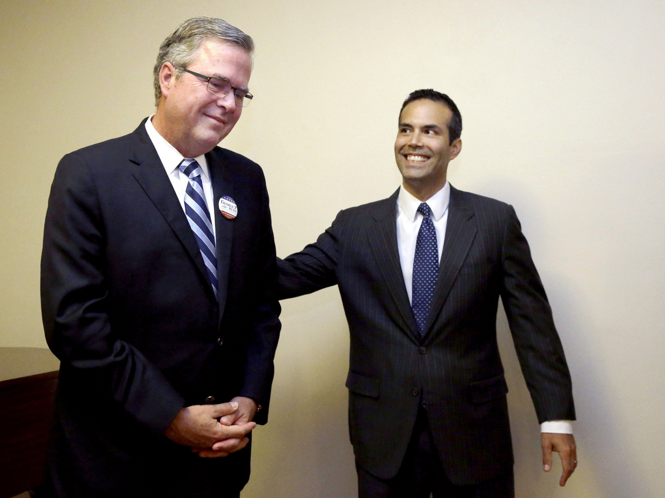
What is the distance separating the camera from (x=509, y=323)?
6.87ft

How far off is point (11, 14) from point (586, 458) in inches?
152

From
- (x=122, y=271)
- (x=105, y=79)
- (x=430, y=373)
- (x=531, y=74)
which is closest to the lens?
(x=122, y=271)

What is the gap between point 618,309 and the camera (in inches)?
101

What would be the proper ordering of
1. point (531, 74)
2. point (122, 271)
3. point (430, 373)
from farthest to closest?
point (531, 74), point (430, 373), point (122, 271)

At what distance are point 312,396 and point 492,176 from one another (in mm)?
1363

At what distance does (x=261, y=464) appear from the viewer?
3.02m

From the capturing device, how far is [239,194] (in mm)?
1692

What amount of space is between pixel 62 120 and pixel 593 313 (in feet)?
9.75

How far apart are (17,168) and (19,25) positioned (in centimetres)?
84

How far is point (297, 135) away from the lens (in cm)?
302

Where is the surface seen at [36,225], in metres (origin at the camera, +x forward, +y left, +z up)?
(3.43, 1.72, 0.13)

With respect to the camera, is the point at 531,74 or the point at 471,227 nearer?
the point at 471,227

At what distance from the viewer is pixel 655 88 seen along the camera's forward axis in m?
2.51

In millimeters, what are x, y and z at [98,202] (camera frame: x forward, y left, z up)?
(1420, 559, 112)

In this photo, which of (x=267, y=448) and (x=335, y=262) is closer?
(x=335, y=262)

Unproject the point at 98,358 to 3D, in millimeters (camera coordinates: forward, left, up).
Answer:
(1357, 534, -251)

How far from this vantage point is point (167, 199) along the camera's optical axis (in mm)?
1491

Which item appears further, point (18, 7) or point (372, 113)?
point (18, 7)

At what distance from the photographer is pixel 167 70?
1575 mm

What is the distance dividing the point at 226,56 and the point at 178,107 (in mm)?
181

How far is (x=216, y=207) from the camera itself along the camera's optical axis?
1.60 m

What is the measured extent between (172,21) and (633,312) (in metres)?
2.70
